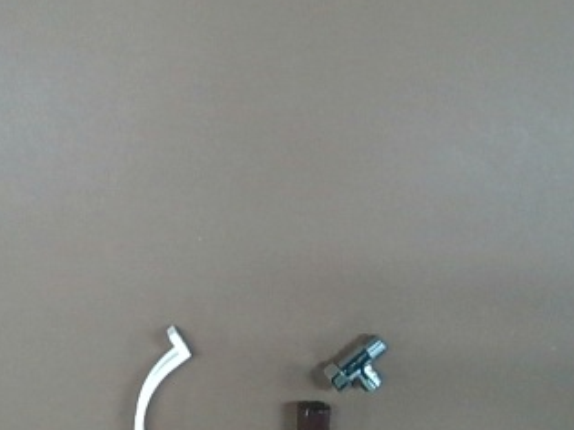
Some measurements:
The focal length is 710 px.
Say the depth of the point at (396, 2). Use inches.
25.5in
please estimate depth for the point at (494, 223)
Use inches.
26.4in
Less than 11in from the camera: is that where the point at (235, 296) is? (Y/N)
N
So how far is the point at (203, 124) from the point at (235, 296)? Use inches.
6.1in
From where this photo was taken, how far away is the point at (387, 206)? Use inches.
25.7in
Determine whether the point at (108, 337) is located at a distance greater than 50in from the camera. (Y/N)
N
